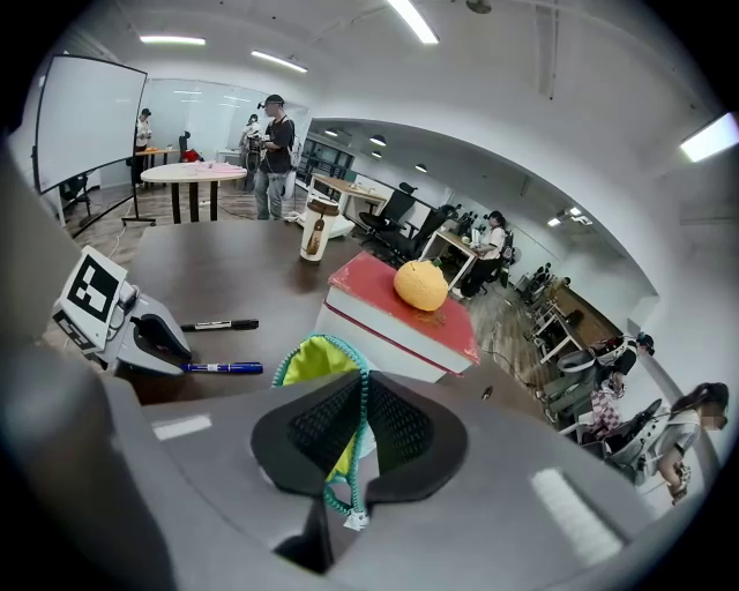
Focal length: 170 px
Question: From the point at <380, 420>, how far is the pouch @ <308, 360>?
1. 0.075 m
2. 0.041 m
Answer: 1

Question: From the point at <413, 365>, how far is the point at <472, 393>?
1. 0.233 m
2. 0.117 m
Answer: 1

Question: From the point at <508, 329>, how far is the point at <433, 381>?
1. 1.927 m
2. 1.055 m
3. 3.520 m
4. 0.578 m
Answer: 3

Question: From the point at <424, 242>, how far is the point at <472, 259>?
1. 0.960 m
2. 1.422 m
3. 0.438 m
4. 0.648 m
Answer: 1

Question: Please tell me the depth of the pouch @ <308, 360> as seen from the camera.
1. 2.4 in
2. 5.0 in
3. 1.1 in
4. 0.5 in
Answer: 2

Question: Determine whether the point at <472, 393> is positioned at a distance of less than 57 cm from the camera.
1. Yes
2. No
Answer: 1

